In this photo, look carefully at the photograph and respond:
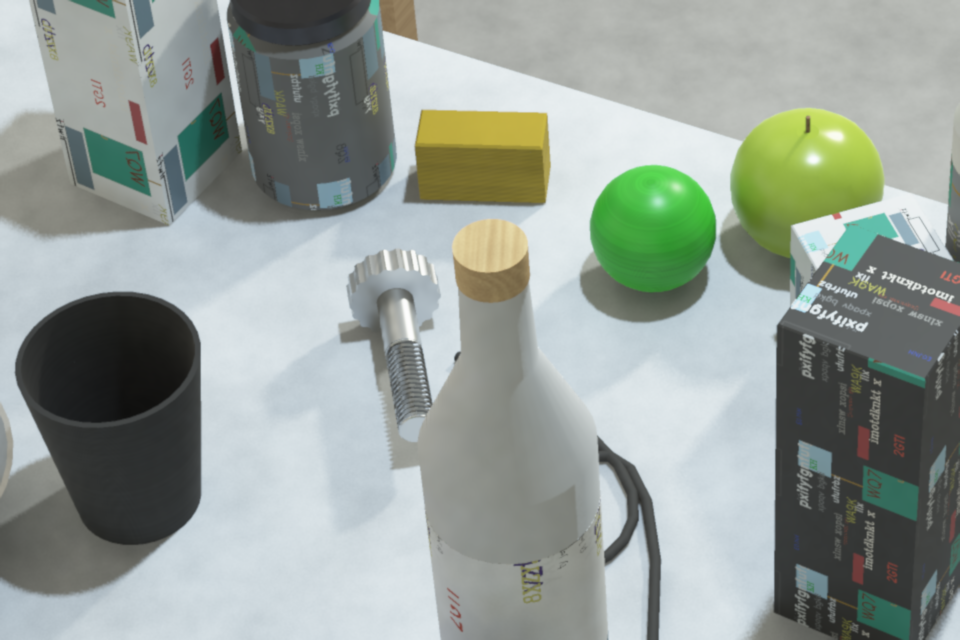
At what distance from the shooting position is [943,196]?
2939mm

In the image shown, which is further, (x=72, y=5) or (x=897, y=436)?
(x=72, y=5)

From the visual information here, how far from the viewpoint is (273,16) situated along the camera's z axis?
1.523m

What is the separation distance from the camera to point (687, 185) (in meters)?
1.521

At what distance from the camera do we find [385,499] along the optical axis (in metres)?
1.466

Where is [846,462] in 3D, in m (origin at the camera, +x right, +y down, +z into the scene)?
(0.161, 0.063, 1.294)

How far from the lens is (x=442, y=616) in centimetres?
129.9

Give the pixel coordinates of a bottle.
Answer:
[510,466]

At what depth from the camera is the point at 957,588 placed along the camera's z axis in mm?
1404

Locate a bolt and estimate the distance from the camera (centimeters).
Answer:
[399, 313], 150.9 centimeters

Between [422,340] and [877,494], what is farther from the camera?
[422,340]

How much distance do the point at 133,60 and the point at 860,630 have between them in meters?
0.481

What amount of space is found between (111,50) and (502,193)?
0.228 metres

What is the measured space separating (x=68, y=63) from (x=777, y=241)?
15.26 inches

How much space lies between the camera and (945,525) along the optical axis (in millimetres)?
1343

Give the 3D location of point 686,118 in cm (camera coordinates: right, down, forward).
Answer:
(21.4, -20.9, 304.4)

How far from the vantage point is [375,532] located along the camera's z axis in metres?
1.452

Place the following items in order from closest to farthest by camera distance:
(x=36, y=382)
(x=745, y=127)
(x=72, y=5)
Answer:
1. (x=36, y=382)
2. (x=72, y=5)
3. (x=745, y=127)

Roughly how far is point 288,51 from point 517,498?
1.313 ft
